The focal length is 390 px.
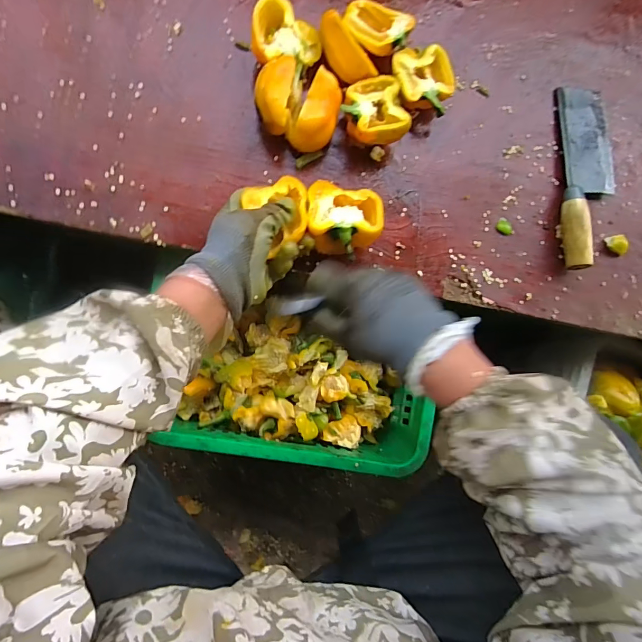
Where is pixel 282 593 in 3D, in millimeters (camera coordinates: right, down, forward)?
(-32, 230, 318)

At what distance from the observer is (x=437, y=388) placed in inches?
12.02

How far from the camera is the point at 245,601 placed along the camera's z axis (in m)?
0.26

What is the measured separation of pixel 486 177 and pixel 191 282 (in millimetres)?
372

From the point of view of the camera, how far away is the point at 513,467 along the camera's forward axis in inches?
10.95

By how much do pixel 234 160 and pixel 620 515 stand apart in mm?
461

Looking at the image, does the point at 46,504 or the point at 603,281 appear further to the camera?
the point at 603,281

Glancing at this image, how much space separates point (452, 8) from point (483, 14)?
0.04 metres

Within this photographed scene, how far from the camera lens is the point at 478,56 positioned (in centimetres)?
48.8

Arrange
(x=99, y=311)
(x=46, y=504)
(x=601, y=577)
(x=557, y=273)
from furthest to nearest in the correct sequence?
(x=557, y=273), (x=99, y=311), (x=601, y=577), (x=46, y=504)

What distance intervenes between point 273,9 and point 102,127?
0.21 m

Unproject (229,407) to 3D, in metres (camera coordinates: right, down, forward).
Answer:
(-0.119, 0.114, 0.504)

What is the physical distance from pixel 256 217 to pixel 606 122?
463 mm

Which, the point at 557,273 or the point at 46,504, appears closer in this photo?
the point at 46,504

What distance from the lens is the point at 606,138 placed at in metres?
0.50

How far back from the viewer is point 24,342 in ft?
0.82

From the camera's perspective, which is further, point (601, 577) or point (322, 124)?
point (322, 124)

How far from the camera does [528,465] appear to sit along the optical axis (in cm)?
27.3

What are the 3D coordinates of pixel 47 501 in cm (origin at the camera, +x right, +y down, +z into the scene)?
(-15.6, 10.4, 21.6)

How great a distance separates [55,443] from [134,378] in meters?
0.06

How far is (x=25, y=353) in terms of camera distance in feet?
0.81

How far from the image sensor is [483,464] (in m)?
0.28

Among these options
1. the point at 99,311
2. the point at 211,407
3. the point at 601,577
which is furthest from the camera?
the point at 211,407
